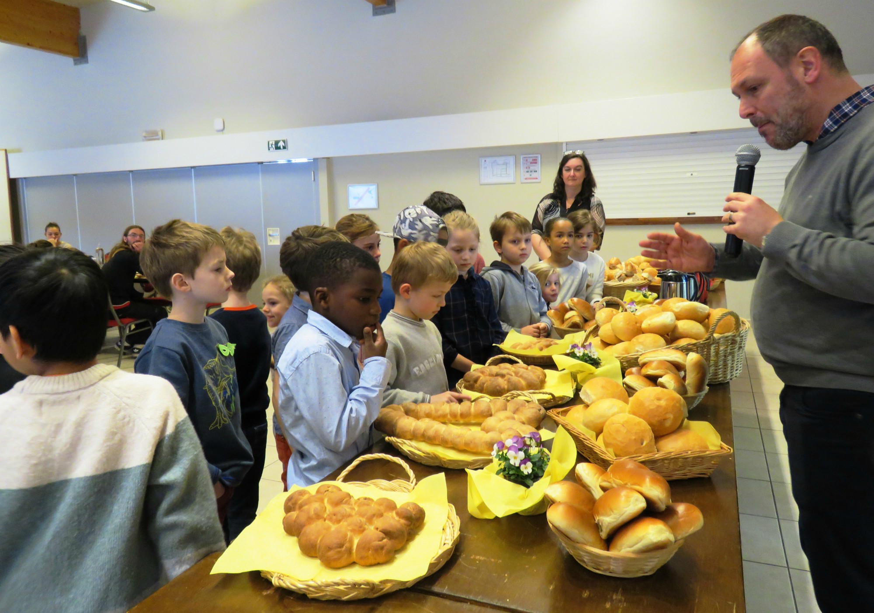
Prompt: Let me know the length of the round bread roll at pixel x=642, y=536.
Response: 10.1 centimeters

